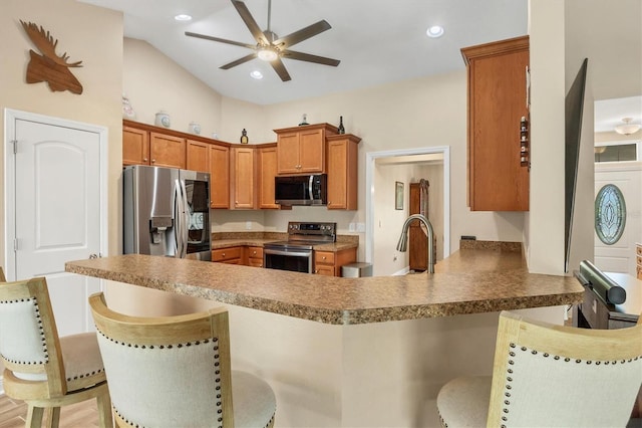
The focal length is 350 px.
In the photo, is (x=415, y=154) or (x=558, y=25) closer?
(x=558, y=25)

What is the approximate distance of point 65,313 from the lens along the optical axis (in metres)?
2.98

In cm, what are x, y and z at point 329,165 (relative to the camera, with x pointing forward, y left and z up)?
(455, -11, 63)

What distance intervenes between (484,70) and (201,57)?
3399 millimetres

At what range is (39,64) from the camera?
2.80m

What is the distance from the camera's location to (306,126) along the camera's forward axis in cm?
456

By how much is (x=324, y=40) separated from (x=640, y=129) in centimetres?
319

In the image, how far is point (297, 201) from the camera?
470cm

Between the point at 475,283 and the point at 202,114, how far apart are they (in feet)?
15.2

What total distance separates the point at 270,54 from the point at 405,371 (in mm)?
2768

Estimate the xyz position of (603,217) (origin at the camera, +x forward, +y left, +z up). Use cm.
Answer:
(426, -340, -4)

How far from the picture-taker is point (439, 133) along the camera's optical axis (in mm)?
4137

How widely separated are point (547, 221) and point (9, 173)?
11.3 ft

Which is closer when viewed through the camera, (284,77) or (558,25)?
(558,25)

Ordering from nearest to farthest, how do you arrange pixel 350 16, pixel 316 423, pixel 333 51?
pixel 316 423 → pixel 350 16 → pixel 333 51

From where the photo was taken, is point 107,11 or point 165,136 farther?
point 165,136

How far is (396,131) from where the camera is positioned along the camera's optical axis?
4.42 meters

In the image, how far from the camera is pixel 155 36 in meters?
4.02

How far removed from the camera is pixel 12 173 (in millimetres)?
2652

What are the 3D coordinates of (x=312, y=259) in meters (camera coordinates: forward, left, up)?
(4.27, 0.10, -0.55)

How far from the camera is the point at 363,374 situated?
3.72ft

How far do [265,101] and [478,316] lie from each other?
476 centimetres

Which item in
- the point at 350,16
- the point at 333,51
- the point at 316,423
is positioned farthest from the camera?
the point at 333,51
